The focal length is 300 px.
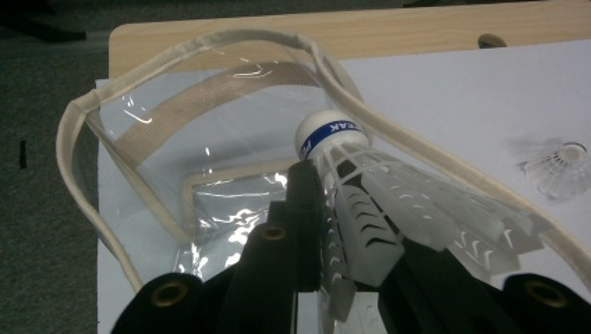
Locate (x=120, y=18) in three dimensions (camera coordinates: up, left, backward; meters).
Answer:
(0.576, 0.680, -1.162)

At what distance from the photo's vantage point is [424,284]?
57 millimetres

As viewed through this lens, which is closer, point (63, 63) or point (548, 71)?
point (548, 71)

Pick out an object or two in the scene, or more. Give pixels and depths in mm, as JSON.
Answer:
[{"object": "shuttlecock", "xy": [370, 209], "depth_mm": 81}]

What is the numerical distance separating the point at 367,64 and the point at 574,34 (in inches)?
15.34

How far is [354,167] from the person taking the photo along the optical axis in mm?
100

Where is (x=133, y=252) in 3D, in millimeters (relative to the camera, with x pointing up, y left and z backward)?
(-82, 155, -287)

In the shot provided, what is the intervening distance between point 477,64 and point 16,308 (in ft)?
4.037

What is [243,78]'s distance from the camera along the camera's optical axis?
0.764ft

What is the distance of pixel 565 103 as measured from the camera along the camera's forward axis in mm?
417

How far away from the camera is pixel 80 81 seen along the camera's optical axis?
41.71 inches

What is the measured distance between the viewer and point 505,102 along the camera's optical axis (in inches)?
15.92

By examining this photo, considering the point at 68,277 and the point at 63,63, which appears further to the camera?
the point at 63,63

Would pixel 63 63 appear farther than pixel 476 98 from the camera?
Yes

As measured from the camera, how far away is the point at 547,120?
0.403 metres

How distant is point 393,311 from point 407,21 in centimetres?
49.4

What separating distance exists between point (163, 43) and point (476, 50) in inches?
16.96

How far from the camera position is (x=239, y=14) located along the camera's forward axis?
48.68 inches
